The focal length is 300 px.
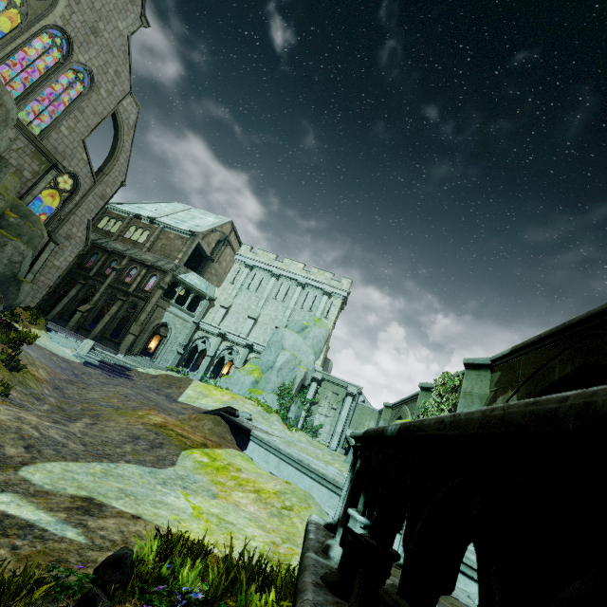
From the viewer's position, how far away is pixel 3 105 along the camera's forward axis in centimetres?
824

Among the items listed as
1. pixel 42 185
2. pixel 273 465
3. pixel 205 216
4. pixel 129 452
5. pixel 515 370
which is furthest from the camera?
pixel 205 216

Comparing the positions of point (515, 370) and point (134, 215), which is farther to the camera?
point (134, 215)

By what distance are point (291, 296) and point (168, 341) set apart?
1352cm

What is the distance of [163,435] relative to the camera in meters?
9.19

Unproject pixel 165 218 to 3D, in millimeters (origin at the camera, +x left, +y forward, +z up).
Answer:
(16468, 36219, 10130)

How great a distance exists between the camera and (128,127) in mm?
27234

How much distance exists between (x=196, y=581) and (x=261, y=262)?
33474mm

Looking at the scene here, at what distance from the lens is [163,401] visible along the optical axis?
17250 mm

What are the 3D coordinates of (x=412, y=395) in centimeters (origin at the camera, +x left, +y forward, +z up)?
(-633, 1769, -539)

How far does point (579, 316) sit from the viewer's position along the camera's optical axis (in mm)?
6297

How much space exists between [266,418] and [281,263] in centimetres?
1838

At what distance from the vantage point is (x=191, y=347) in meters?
31.8

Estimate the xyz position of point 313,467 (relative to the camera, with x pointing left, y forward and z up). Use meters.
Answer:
(-0.28, 8.43, -4.54)

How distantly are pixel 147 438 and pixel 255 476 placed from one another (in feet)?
10.8

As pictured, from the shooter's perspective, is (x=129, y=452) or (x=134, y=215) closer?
(x=129, y=452)

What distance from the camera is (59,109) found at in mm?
24469

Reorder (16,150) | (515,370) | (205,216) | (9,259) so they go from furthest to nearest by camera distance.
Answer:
1. (205,216)
2. (16,150)
3. (9,259)
4. (515,370)

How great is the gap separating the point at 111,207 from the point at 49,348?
83.5 ft

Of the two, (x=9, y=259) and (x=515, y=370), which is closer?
(x=515, y=370)

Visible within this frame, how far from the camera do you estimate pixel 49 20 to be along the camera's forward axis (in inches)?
774

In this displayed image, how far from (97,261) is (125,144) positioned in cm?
1244

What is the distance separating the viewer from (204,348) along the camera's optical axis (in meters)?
34.4
